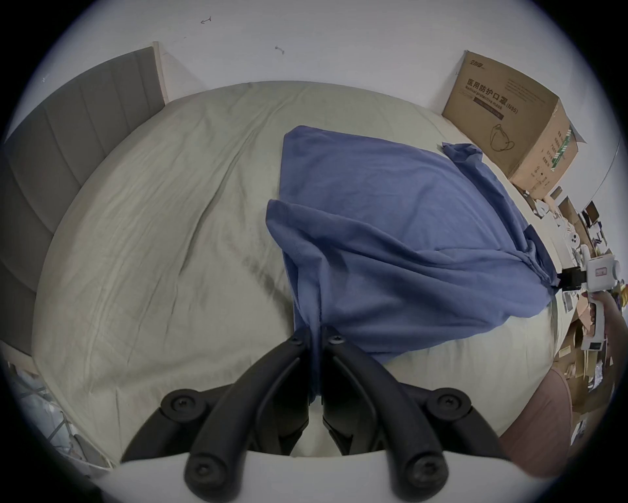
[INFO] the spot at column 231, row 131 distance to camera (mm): 281
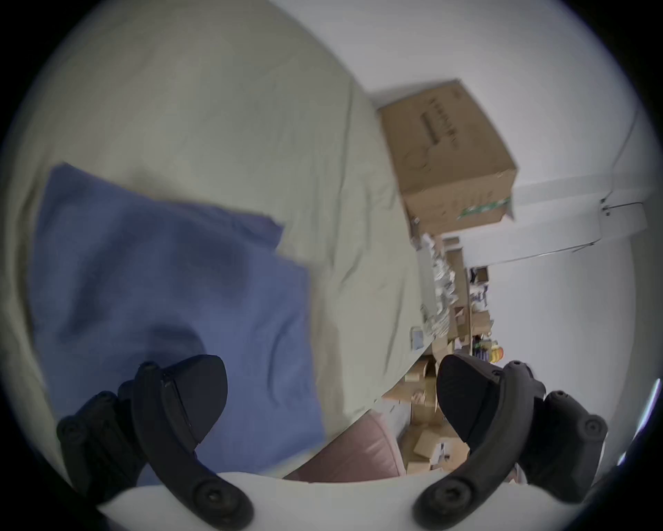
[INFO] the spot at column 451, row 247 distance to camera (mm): 2455
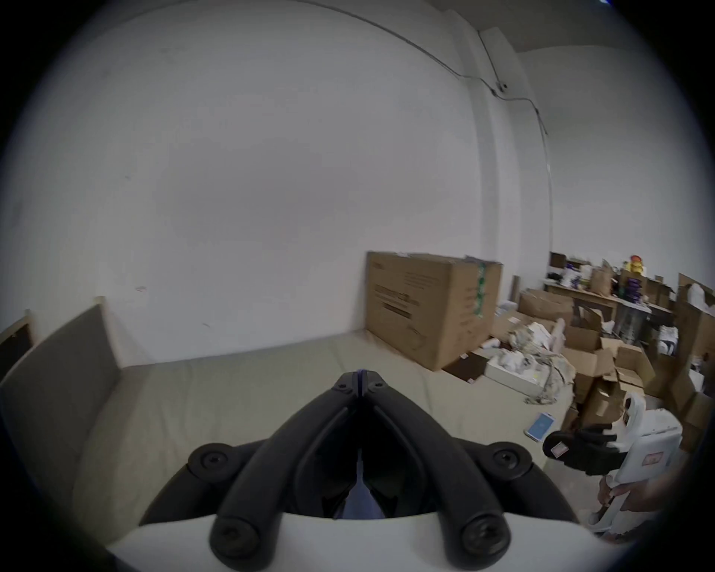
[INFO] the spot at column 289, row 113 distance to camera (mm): 852
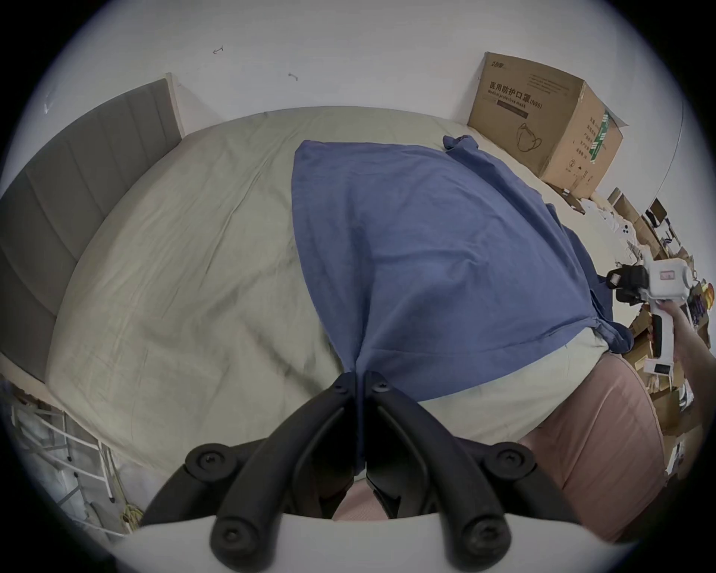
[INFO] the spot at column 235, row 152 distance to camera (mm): 399
